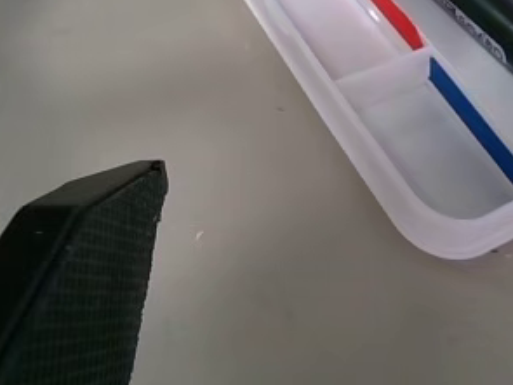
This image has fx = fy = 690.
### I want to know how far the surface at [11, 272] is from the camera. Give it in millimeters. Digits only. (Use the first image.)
70

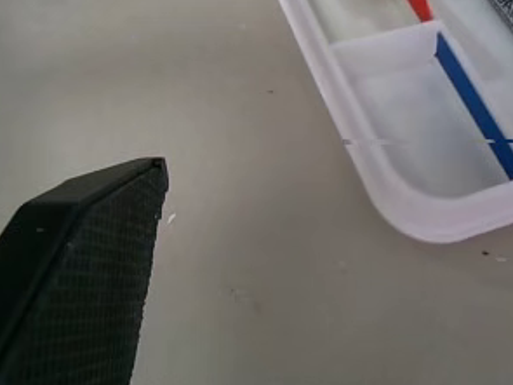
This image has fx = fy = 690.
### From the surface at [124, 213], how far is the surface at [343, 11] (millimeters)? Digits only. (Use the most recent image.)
172

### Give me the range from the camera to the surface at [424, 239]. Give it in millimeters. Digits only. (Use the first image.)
202

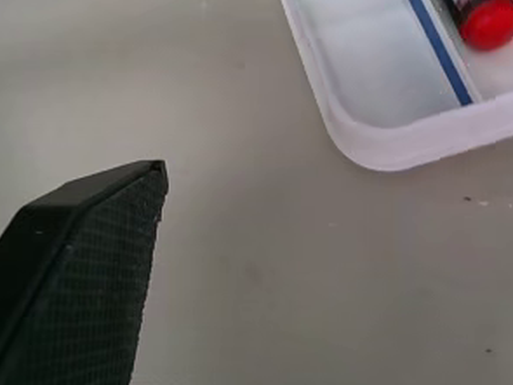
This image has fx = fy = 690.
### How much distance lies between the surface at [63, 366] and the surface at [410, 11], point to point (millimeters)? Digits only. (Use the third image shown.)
181

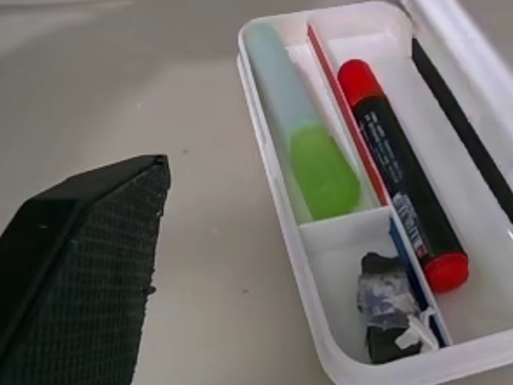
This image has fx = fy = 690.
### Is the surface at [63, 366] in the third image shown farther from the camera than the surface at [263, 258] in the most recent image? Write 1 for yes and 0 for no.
0

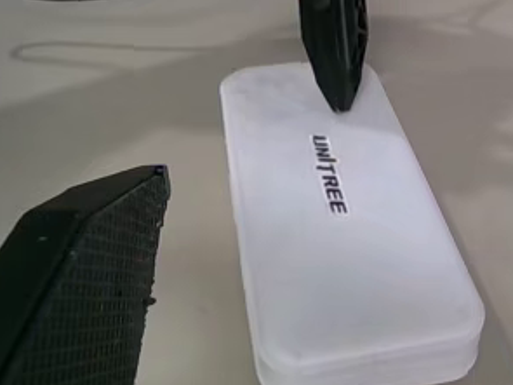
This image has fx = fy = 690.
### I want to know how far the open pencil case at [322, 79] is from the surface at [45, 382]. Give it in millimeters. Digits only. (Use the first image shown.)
171

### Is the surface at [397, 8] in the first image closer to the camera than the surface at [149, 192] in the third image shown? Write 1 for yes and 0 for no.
0

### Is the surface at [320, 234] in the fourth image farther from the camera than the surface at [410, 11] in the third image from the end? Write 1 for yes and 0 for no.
1

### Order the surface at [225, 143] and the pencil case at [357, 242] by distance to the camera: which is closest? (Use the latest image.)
pencil case at [357, 242]

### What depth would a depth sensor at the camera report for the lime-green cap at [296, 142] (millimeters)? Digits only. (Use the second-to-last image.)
285

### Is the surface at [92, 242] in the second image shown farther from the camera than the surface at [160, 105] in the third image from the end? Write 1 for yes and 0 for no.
0

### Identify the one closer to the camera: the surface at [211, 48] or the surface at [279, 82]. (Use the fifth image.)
surface at [279, 82]

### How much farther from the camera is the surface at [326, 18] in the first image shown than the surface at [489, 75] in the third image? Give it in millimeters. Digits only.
54

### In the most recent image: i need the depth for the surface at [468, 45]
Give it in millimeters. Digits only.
418

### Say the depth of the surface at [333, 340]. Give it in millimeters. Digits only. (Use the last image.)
228

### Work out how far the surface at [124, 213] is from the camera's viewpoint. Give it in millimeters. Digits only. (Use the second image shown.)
88

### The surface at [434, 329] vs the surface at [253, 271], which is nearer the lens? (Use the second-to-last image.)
surface at [434, 329]

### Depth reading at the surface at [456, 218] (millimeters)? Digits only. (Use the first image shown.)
206

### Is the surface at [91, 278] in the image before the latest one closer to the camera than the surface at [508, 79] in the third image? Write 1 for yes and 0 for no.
1

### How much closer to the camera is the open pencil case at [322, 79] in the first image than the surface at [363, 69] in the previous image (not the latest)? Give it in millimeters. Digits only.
84

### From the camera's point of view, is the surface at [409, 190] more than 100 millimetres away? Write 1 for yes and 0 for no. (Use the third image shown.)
1

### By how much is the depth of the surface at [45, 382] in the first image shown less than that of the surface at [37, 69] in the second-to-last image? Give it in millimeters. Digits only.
292

